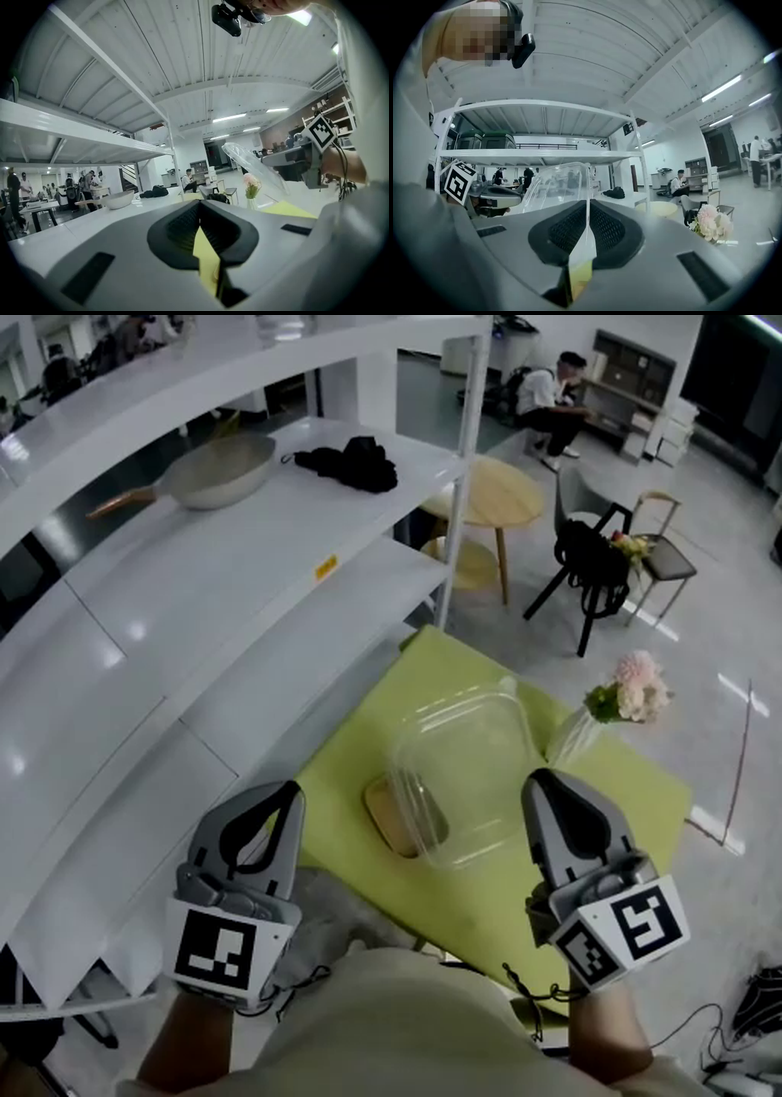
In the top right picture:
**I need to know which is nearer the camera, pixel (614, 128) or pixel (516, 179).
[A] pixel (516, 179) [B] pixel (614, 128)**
B

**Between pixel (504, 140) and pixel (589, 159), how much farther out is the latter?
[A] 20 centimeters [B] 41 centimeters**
B

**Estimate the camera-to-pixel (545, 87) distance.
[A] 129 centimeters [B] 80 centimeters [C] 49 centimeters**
A

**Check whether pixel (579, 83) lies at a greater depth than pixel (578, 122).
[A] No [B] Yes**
B

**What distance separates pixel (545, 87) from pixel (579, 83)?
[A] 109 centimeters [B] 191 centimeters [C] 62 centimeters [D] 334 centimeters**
C

